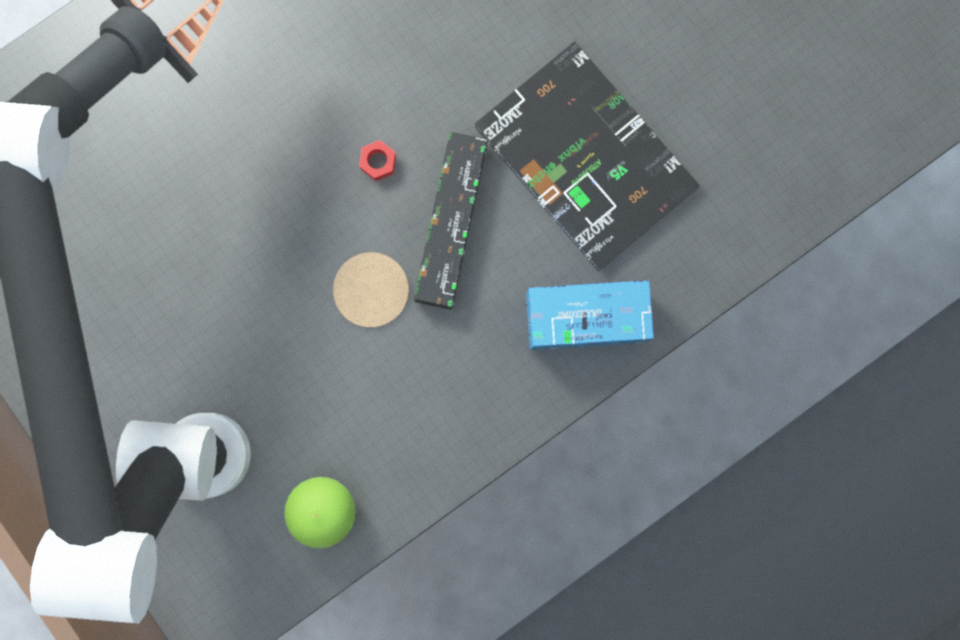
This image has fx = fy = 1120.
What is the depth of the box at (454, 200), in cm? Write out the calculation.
Real span ≈ 19.8 cm
Edge pixels: (432, 305), (468, 136)
Span in the image = √((468 - 432)² + (305 - 136)²) = 173 px
Depth = focal length · real span / span in the image = 1120 · 19.8 / 173 = 128.2 cm
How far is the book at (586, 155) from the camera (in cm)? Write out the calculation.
Real span ≈ 22.5 cm
Edge pixels: (524, 82), (648, 228)
Span in the image = √((648 - 524)² + (228 - 82)²) = 192 px
Depth = focal length · real span / span in the image = 1120 · 22.5 / 192 = 131.2 cm
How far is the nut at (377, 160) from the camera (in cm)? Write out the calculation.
Real span ≈ 4.6 cm
Edge pixels: (375, 180), (380, 141)
Span in the image = √((380 - 375)² + (180 - 141)²) = 39 px
Depth = focal length · real span / span in the image = 1120 · 4.6 / 39 = 132.1 cm
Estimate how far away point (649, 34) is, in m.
1.329
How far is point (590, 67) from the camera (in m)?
1.310
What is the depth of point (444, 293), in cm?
126.5
